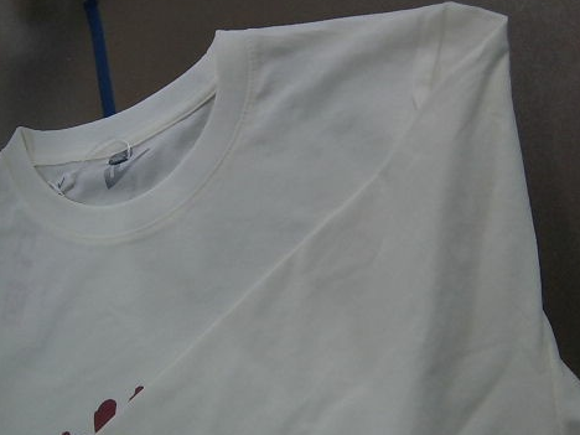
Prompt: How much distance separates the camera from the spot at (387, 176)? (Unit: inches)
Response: Close to 11.9 in.

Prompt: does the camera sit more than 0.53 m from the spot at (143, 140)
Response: no

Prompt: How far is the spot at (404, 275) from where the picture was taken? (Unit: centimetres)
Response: 28.8 cm, roughly.

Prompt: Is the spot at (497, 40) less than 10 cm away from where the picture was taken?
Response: no

